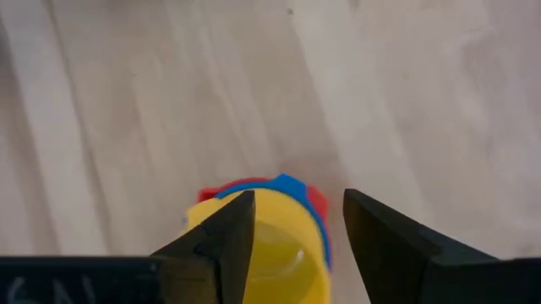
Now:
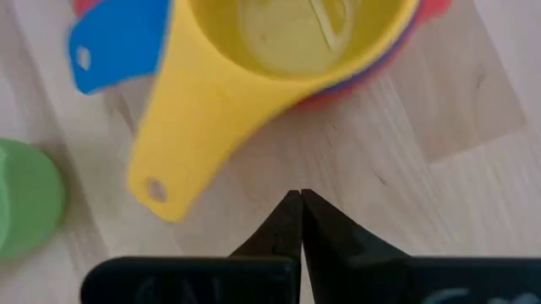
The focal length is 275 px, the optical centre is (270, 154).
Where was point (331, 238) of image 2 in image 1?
on the gripper
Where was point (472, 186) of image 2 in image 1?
out of view
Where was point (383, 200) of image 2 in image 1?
out of view
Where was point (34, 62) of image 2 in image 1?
[55, 239]
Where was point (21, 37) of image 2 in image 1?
[47, 219]
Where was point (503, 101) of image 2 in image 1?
out of view
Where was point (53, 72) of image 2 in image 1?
[70, 250]
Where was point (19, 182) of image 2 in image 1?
out of view
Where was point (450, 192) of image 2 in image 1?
out of view
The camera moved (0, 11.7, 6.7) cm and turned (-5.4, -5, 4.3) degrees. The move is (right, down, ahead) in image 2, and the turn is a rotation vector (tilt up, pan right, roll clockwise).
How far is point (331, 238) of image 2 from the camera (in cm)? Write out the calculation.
Same point in image 1: it moves with the camera, so can't triangulate
Estimated depth ≈ 6.7 cm
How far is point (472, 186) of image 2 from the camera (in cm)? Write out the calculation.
Same point in image 1: out of view, so can't triangulate
Estimated depth ≈ 13.2 cm
